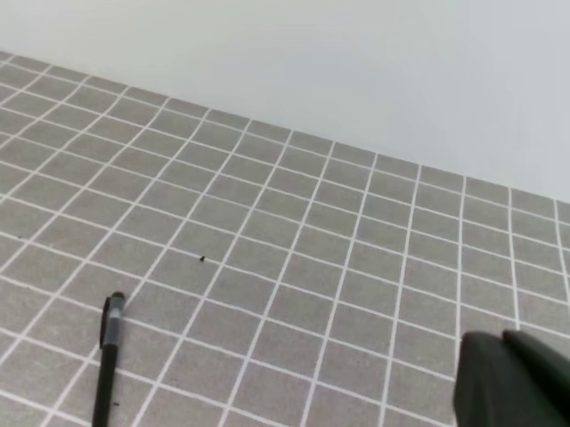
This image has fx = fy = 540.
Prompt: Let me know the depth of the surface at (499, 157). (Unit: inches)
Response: 27.4 inches

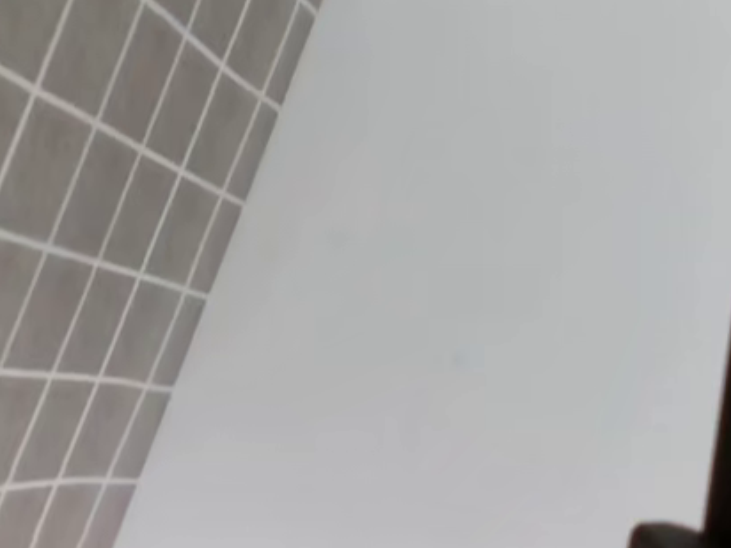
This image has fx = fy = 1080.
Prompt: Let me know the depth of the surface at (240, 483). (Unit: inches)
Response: 19.7 inches

